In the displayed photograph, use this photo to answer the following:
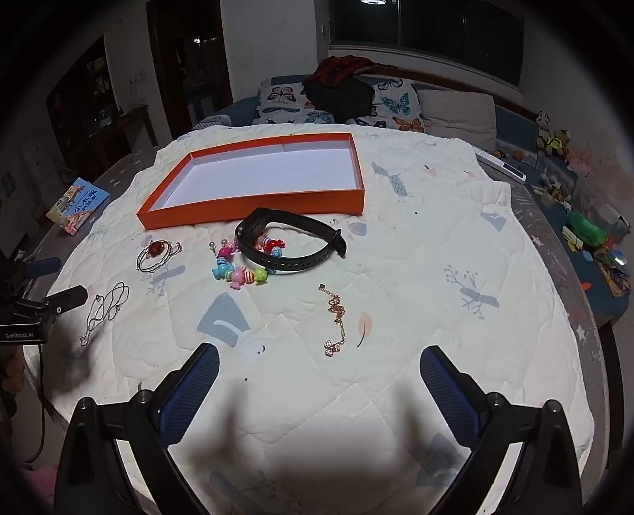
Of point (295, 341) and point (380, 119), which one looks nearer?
point (295, 341)

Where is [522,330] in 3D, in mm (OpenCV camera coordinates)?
(187, 52, 160)

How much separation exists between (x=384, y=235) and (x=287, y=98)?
5.634 ft

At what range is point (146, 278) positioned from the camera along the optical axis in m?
0.217

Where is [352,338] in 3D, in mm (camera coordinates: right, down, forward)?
(25, 47, 170)

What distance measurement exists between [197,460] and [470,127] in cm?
197.8

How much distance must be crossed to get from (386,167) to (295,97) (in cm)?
155.6

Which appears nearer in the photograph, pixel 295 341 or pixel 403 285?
pixel 295 341

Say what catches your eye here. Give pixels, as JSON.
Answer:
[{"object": "black watch band", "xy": [289, 246]}]

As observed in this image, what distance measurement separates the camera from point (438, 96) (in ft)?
3.889

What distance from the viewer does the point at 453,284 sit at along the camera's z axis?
19.6cm

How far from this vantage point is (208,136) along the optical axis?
0.462 m

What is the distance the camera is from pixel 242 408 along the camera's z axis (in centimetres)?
14.0

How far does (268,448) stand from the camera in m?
0.123

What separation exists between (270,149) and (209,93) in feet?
11.245

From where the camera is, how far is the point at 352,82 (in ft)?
4.065

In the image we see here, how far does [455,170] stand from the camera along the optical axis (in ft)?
1.110

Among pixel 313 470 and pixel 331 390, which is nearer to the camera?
pixel 313 470
